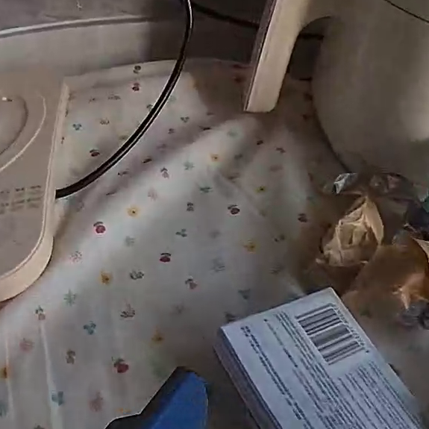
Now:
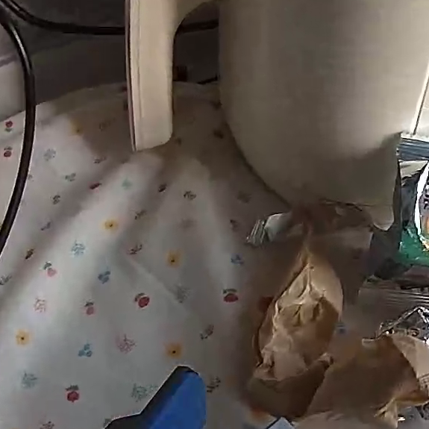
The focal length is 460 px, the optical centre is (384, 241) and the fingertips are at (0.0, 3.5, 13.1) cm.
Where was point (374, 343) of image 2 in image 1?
[403, 247]
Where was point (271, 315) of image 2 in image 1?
[333, 229]
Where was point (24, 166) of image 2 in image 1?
[166, 95]
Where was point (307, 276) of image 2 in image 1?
[363, 211]
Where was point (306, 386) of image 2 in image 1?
[349, 274]
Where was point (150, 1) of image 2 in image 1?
[288, 6]
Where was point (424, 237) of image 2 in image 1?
out of view
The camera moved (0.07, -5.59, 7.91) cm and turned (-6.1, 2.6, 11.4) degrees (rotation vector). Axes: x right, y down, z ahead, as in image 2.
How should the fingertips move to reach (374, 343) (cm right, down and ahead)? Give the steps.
Match in image 1: (403, 247)
Lens distortion: small
Corrected for the turn = (403, 247) rotated by (6.1, -2.6, -11.4) degrees = (378, 196)
Parallax in y = 196 - 343 = -147 px
Pixels from centre = 196 - 241 = -45 px
Depth = (focal length * move down - pixels from centre * move ahead) / parallax = (460 * (-5.59) - (-45) * 7.91) / (-147) = (-2571.4 - (-355.95)) / (-147) = -2215.45 / (-147) = 15.1 cm
Right of the camera = (x - centre x) * depth / focal length = (374 - 384) * 15.1 / 460 = -0.3 cm
Down from the camera = (y - centre y) * depth / focal length = (343 - 241) * 15.1 / 460 = 3.3 cm
Offset = (right, down, depth) - fingertips = (-0.3, 3.3, 15.1) - (0.0, 3.5, 13.1) = (-0.3, -0.2, 2.0) cm
Between the fingers? no
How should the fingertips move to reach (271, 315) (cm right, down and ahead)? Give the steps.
Match in image 1: (333, 229)
Lens distortion: small
Corrected for the turn = (333, 229) rotated by (6.1, -2.6, -11.4) degrees = (305, 192)
Parallax in y = 192 - 315 = -123 px
Pixels from centre = 192 - 241 = -49 px
Depth = (focal length * move down - pixels from centre * move ahead) / parallax = (460 * (-5.59) - (-49) * 7.91) / (-123) = (-2571.4 - (-387.59)) / (-123) = -2183.81 / (-123) = 17.8 cm
Right of the camera: about -4.5 cm
Down from the camera: about 2.9 cm
Offset = (right, down, depth) - fingertips = (-4.5, 2.9, 17.8) - (0.0, 3.5, 13.1) = (-4.5, -0.6, 4.7) cm
Between the fingers? no
